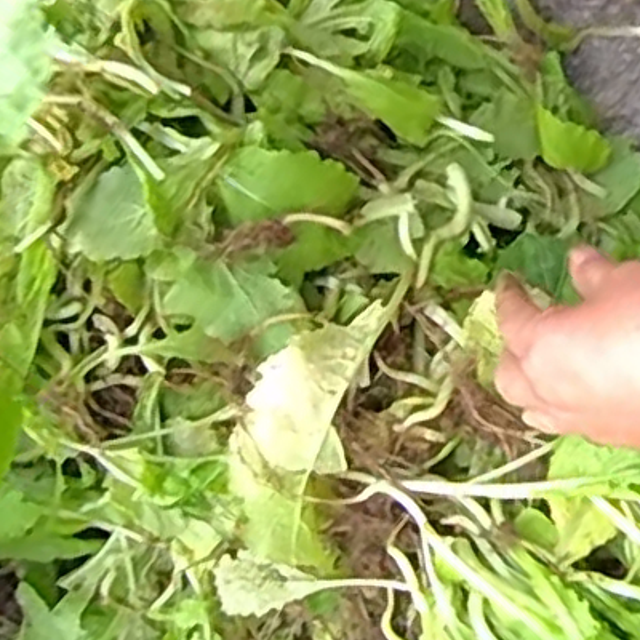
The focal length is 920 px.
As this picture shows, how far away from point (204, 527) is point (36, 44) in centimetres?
31.5

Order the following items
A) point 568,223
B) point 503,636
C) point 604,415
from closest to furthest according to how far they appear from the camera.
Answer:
point 604,415 < point 503,636 < point 568,223

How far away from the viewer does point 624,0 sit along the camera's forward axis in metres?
0.606

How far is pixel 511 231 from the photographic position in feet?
1.718

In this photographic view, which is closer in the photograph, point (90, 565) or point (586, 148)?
point (90, 565)

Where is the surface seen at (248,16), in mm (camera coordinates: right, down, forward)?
(-36, -158, 508)

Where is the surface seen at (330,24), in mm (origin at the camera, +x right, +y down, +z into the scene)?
(7, -160, 527)

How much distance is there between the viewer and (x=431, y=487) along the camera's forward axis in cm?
44.7

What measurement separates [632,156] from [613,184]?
23mm

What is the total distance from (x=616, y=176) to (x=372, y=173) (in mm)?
165

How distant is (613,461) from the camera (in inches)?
15.60

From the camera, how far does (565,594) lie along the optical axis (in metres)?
0.386

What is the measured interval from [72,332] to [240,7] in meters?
0.194

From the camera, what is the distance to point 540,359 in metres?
0.342

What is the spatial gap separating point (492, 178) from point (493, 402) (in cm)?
14.2

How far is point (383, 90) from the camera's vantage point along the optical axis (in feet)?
1.632

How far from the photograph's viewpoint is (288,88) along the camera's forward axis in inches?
19.49

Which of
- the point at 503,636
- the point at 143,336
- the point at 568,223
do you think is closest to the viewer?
the point at 503,636

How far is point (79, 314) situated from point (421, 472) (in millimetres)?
188

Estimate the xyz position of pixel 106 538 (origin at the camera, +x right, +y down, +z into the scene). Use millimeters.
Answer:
(-113, 116, 489)

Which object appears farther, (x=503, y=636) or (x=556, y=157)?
(x=556, y=157)

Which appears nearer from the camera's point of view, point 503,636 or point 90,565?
point 503,636

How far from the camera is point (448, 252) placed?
490 millimetres
